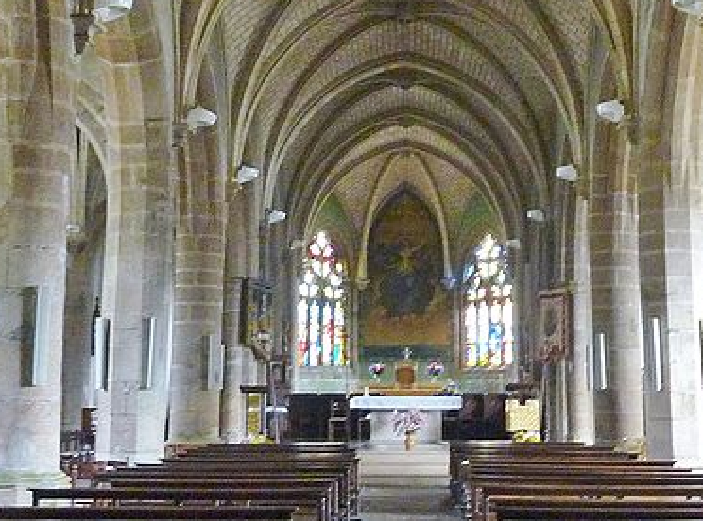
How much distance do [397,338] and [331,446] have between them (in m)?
25.4

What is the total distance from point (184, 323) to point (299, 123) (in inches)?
357

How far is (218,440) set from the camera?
2121 centimetres

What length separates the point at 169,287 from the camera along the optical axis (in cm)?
1704

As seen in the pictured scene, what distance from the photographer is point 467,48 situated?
2710cm

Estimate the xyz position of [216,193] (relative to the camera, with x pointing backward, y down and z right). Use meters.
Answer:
(-21.25, -1.16, -2.32)

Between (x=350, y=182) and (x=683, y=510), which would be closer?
(x=683, y=510)

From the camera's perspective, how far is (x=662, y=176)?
1639 centimetres

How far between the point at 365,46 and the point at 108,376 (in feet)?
46.1

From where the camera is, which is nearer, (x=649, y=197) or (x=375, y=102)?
(x=649, y=197)

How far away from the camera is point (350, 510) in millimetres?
14479

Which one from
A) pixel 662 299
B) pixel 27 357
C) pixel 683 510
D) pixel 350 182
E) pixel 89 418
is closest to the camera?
pixel 683 510

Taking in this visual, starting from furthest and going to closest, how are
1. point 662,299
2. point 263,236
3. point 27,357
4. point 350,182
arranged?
point 350,182
point 263,236
point 662,299
point 27,357

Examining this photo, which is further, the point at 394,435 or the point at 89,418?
the point at 394,435

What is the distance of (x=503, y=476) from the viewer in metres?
10.9

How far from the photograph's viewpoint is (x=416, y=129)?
37.2m

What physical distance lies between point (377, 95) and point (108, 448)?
17.2 metres

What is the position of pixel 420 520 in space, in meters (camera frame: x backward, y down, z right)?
(-15.67, 3.27, 0.88)

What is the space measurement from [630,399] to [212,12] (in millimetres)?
8434

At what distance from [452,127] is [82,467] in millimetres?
18488

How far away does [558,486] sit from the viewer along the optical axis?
10.1 m

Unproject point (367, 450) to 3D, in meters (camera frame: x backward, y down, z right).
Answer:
(-33.04, 5.04, 0.44)

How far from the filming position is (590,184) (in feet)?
66.6
